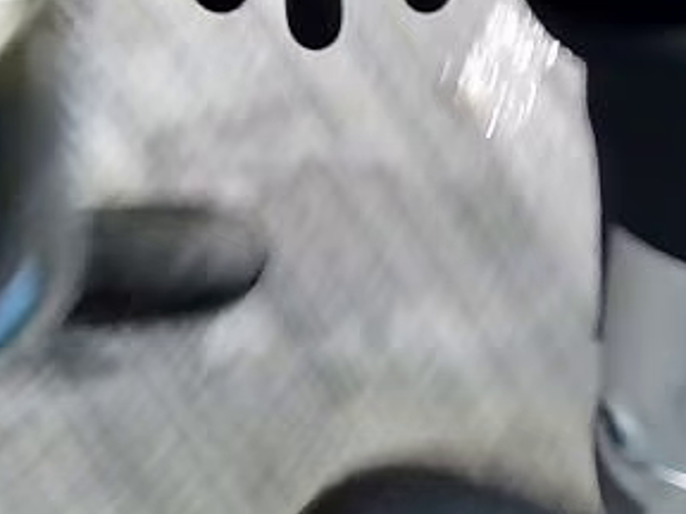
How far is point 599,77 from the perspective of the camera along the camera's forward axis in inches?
2.19

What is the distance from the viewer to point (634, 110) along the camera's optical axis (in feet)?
0.176

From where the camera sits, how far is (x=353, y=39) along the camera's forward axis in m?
0.443

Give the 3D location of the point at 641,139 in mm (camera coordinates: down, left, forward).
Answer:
(-9, -24, 55)

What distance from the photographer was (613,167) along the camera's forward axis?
0.196 ft

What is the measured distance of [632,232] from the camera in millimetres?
62

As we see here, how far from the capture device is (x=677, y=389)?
6.8 cm

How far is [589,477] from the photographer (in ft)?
1.517

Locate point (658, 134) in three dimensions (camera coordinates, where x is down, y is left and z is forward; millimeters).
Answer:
(-9, -24, 53)

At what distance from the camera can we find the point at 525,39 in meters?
0.474

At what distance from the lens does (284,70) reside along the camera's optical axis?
43.1cm
